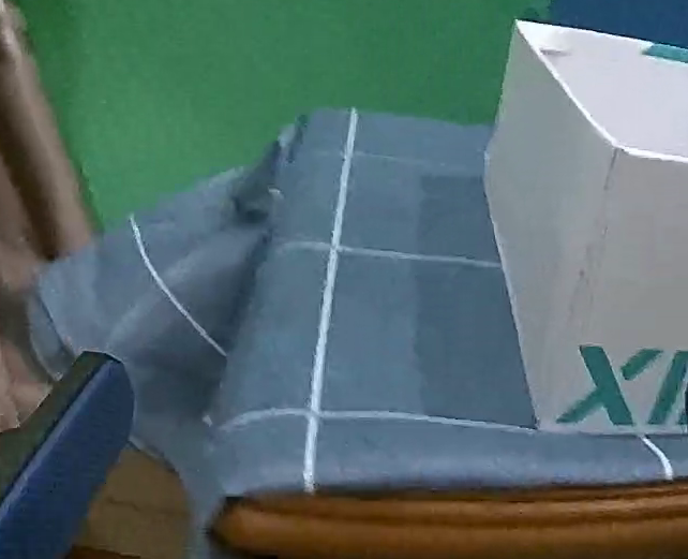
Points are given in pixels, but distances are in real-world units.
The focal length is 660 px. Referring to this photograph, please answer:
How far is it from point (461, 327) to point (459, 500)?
0.10 metres

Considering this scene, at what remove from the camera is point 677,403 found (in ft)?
0.73

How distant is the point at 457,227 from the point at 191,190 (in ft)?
1.02

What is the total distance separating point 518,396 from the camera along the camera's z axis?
0.25 meters

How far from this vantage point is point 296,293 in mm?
301

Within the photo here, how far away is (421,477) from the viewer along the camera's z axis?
210 mm

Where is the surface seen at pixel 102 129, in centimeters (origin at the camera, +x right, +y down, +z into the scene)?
(-25.0, -14.5, 63.0)

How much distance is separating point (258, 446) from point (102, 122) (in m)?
0.51

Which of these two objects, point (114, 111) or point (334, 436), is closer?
point (334, 436)

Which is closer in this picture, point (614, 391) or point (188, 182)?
point (614, 391)

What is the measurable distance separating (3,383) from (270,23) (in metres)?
0.40

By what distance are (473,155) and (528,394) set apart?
0.25m

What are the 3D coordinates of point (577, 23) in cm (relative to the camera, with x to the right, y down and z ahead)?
(19.7, -21.3, 50.1)

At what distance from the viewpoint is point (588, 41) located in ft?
1.16

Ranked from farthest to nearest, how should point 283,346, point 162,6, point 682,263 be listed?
point 162,6, point 283,346, point 682,263

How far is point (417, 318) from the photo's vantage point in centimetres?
29.1

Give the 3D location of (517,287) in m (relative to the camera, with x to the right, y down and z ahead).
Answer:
(0.080, 0.005, 0.298)

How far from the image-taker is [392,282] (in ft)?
1.03

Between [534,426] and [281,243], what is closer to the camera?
[534,426]

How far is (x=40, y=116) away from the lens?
59.9cm

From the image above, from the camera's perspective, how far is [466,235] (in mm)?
360

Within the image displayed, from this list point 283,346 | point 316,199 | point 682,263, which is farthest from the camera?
point 316,199

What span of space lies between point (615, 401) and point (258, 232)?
1.134 feet
